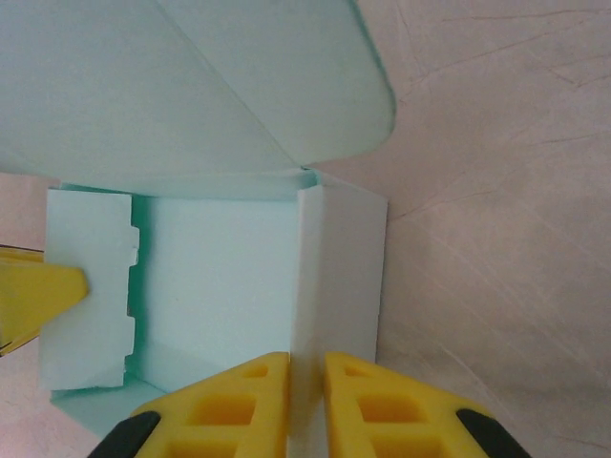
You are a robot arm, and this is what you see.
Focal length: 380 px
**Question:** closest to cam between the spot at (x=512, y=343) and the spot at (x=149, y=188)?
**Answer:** Of the spot at (x=512, y=343) and the spot at (x=149, y=188), nearest the camera position is the spot at (x=512, y=343).

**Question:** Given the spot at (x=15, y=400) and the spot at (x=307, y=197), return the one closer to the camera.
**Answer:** Looking at the spot at (x=15, y=400) and the spot at (x=307, y=197), the camera sits closer to the spot at (x=307, y=197).

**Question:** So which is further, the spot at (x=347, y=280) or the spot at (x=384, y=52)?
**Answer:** Of the spot at (x=347, y=280) and the spot at (x=384, y=52), the one with the larger depth is the spot at (x=384, y=52).

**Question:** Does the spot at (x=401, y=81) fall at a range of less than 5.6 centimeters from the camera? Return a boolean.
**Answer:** false

